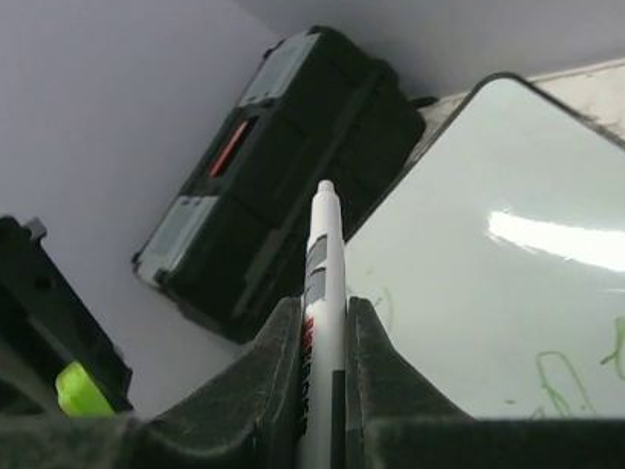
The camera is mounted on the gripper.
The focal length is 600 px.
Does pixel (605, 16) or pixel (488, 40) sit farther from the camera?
pixel (488, 40)
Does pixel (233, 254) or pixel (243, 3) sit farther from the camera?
pixel (243, 3)
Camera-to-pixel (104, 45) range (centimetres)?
82.7
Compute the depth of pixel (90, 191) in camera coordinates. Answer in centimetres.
82.6
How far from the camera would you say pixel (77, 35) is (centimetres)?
80.9
